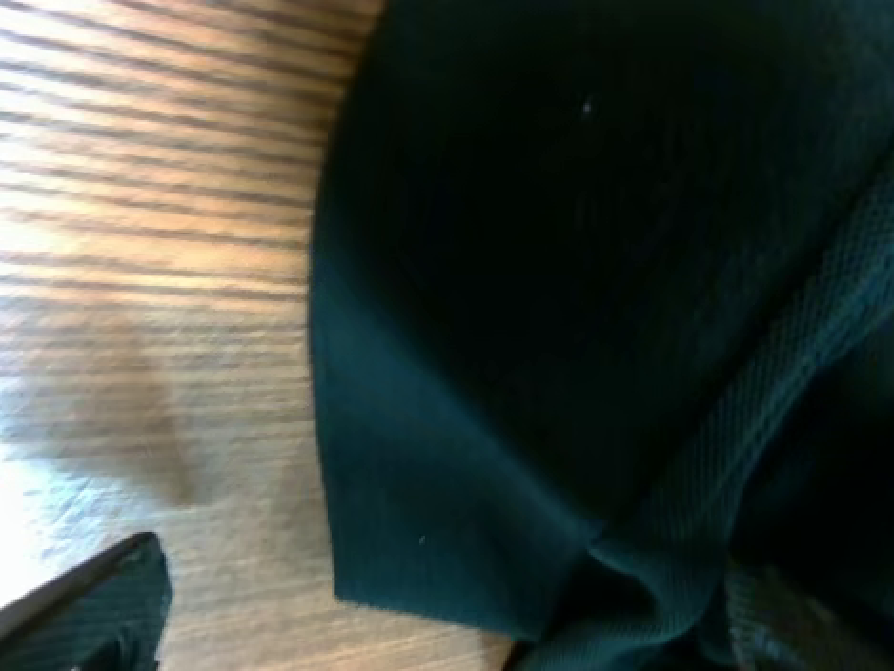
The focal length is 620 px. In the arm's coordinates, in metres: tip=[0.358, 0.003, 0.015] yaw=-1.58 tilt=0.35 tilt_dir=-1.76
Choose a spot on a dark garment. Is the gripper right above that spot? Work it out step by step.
Dark garment: pixel (685, 305)
Where the gripper would land: (404, 469)
Offset right in the picture ~ 0.048 m
Offset up in the picture ~ 0.030 m
Picture right, in the arm's axes = (cos(yaw), sin(yaw)) = (cos(-1.58), sin(-1.58)) = (-0.009, -1.000)
Picture up, in the arm's axes = (-sin(yaw), cos(yaw)) = (1.000, -0.009)
Move = offset right * picture right + offset up * picture up = 0.048 * (-0.009, -1.000) + 0.030 * (1.000, -0.009) = (0.030, -0.048) m
Goal = tip + move = (0.358, 0.003) + (0.030, -0.048) = (0.388, -0.045) m
Distance to move = sqrt(0.030**2 + (-0.048)**2) = 0.057 m
Lined up (within 0.02 m)? 0.057 >= 0.02, so no
